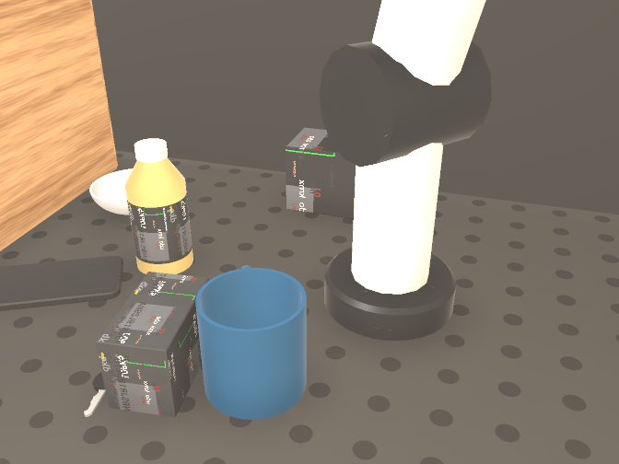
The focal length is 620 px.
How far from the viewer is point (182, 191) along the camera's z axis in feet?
1.982

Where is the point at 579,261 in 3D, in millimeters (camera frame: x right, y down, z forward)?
(282, 31, 655)

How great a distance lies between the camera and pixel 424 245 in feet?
1.732

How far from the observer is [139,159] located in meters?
0.583

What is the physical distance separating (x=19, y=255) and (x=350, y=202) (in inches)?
14.60

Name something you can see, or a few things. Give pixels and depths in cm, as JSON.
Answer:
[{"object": "box", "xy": [153, 345], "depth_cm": 43.3}, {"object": "bottle", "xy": [158, 211], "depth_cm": 59.2}, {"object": "mug", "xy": [252, 356], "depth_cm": 43.0}, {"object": "phone", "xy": [41, 284], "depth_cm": 59.9}]

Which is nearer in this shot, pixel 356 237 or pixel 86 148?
pixel 356 237

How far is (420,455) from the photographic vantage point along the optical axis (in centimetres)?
43.2

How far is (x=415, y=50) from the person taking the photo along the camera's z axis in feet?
1.408

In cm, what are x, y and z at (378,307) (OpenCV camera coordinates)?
(5.8, 6.3, 52.4)

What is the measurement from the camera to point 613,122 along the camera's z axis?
1.014 m

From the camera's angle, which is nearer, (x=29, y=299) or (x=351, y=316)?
(x=351, y=316)

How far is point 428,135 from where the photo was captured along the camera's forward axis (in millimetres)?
464

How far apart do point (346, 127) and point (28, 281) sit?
35.3cm

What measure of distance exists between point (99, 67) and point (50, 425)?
50.1cm

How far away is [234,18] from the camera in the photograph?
112.2cm

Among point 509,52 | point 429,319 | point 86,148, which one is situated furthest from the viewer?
point 509,52

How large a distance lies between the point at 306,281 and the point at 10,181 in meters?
0.343
